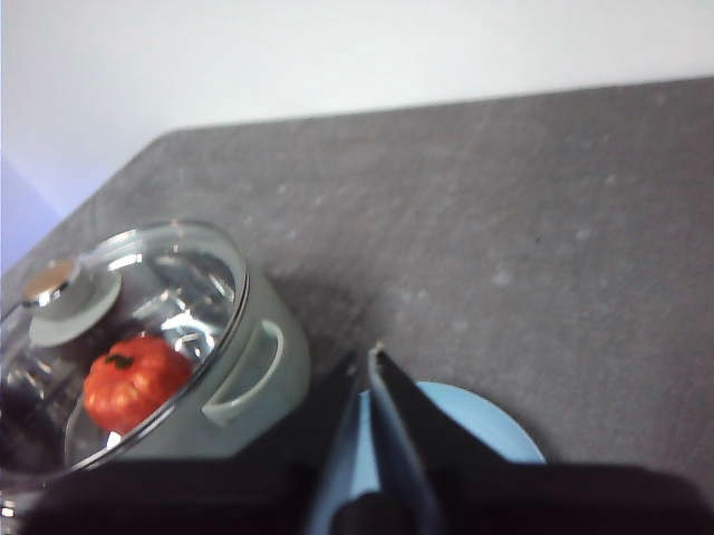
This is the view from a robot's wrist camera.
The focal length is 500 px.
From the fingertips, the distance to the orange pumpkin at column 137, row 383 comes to 287 millimetres.
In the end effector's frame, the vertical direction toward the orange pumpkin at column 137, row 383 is down.
